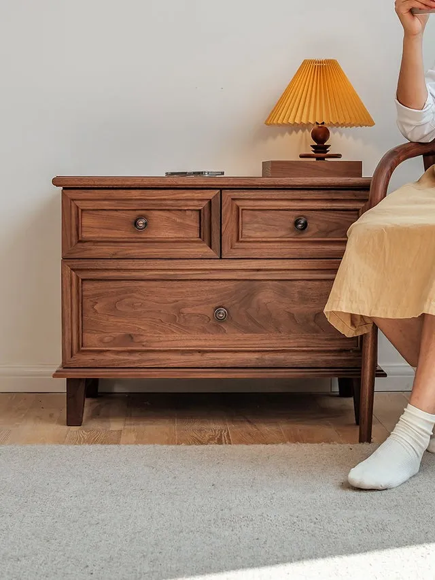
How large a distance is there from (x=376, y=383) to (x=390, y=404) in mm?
174

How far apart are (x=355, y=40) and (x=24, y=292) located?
50.1 inches

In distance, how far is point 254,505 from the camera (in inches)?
53.2

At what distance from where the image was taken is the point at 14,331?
2334 mm

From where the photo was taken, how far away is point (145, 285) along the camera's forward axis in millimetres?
1910

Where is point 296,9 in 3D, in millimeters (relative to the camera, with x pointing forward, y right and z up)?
(2270, 238, 844)

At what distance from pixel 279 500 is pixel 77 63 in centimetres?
147

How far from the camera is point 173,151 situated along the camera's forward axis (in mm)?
2295

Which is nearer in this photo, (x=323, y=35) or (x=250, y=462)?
(x=250, y=462)

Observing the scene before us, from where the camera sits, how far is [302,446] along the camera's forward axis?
171 centimetres

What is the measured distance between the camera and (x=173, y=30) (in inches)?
89.0

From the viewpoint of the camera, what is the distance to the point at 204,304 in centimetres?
191

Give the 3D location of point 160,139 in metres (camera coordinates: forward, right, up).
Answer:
(2.29, -0.17, 0.46)

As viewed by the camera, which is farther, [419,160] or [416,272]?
[419,160]

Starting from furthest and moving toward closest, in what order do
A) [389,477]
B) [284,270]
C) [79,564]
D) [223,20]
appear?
1. [223,20]
2. [284,270]
3. [389,477]
4. [79,564]

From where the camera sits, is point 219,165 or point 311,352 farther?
point 219,165

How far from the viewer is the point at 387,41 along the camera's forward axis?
7.53ft

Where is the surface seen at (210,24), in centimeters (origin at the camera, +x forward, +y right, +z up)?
(226, -2, 80)

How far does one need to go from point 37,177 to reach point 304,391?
105 centimetres

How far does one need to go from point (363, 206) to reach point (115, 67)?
887mm

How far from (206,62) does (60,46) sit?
17.3 inches

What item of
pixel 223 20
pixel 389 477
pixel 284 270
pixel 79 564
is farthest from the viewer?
pixel 223 20

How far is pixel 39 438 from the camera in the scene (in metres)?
1.83
